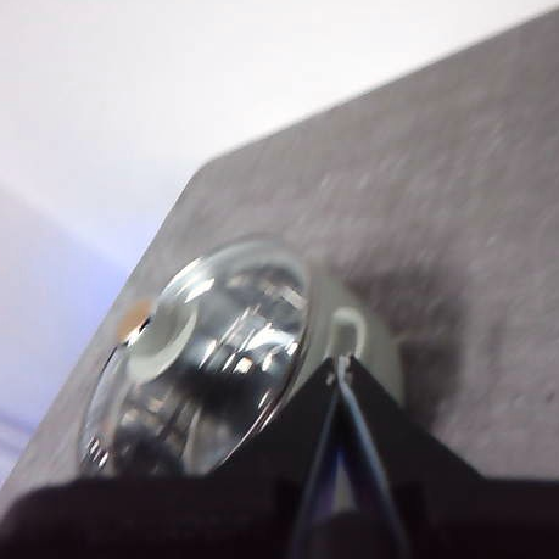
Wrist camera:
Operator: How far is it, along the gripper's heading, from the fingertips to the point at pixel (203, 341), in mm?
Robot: 320 mm
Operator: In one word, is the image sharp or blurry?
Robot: Blurry
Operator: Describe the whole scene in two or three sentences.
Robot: A rounded object with a shiny, reflective face and a pale body rests on a mottled gray surface. The dark jaws of a gripper come in from the bottom of the view, close to the object. Beyond the edge of the gray surface, the background is bright white with a bluish tint on the left.
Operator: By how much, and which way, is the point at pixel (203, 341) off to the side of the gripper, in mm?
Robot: 122 mm left
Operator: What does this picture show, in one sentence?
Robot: A gripper is reaching toward a rounded object with a shiny, reflective face and a pale body, resting on a gray surface.
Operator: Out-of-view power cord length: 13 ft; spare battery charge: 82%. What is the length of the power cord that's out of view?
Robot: 13 ft
